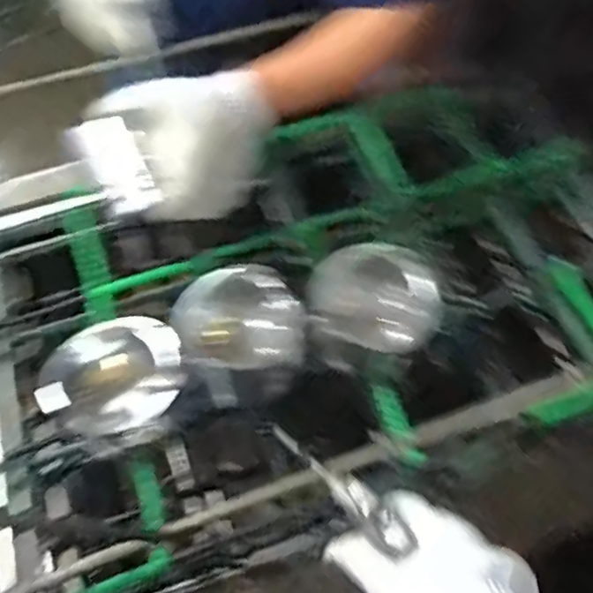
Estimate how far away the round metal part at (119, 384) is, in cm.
59.6
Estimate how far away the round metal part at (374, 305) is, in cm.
63.6
